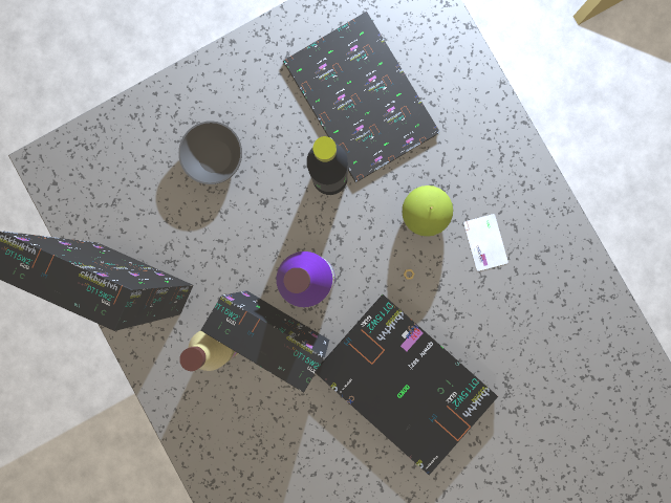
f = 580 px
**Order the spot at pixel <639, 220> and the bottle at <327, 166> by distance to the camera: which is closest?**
The bottle at <327, 166>.

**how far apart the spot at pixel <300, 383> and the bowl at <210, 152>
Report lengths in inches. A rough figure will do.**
~17 inches.

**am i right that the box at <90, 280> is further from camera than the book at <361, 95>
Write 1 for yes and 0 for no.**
0

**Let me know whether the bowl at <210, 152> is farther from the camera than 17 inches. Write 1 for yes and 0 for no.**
1

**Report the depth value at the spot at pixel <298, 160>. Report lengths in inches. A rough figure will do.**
~39 inches.

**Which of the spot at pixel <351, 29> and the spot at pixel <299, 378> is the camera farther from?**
The spot at pixel <351, 29>.

